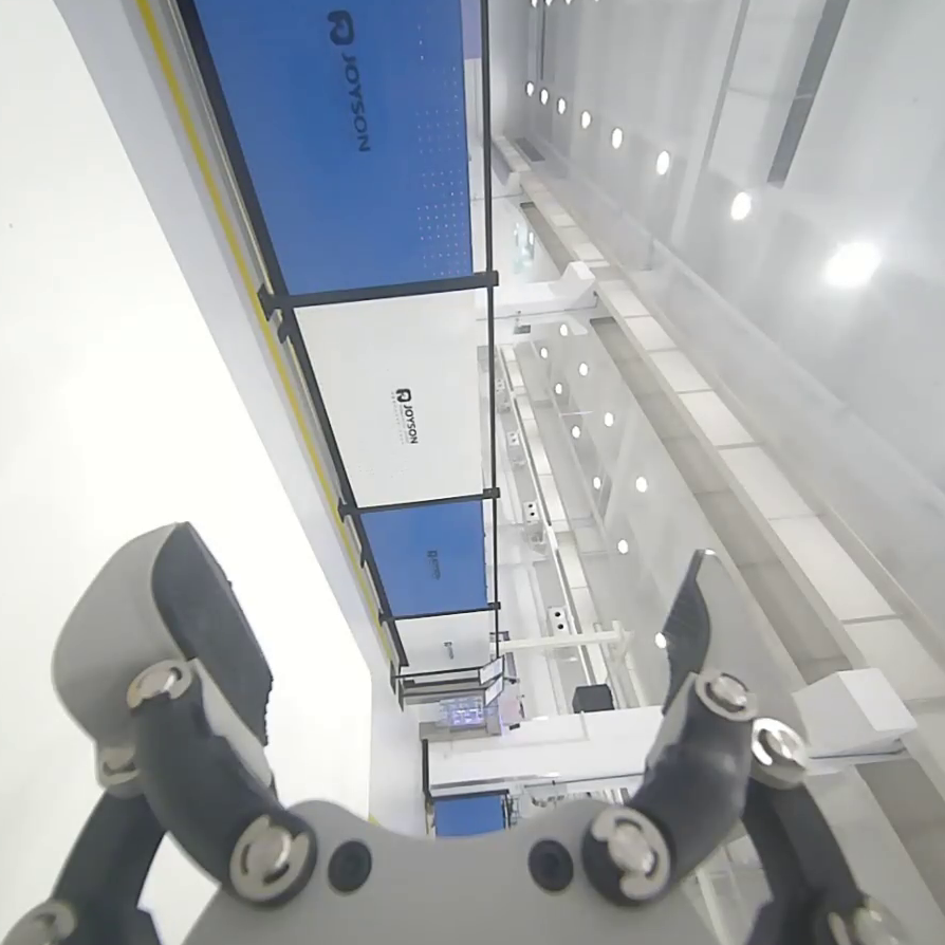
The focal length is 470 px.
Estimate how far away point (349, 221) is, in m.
1.529
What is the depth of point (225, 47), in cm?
127.5
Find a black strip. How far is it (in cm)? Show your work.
Pixel: (475, 280)
Opposite edges: (272, 304), (498, 277)
Size in the image = √((498 − 272)² + (304 − 277)²) = 228 px
True size ≈ 82.3 cm
Distance from the camera = focal length × true size / size in the image = 470 × 82.3 / 228 = 169.7 cm
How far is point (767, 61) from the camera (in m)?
3.250
